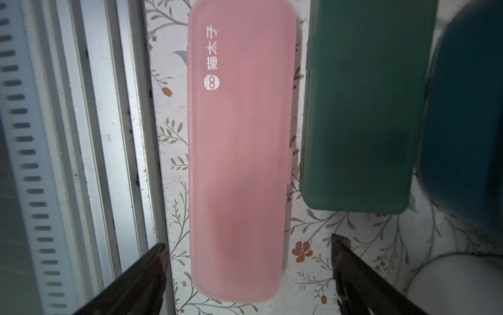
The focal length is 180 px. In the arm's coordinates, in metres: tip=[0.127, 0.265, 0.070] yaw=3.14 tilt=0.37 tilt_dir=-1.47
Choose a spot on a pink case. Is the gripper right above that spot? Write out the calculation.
Pink case: at (241, 33)
Where the gripper would land: (252, 218)
Gap right in the image ≈ -0.008 m
Gap up in the image ≈ 0.123 m
Image right, in the arm's axes = (cos(yaw), sin(yaw)) = (cos(3.14), sin(3.14)) = (-1.000, 0.002)
Image up, in the arm's axes = (-sin(yaw), cos(yaw)) = (-0.002, -1.000)
Move = gap right × image right + gap up × image up = -0.008 × (-1.000, 0.002) + 0.123 × (-0.002, -1.000) = (0.008, -0.123) m
Target = tip + move = (0.127, 0.265) + (0.008, -0.123) = (0.135, 0.142) m
Length of the move = √(0.008² + (-0.123)²) = 0.123 m
Lined up (within 0.02 m)? 0.123 ≥ 0.02, so no
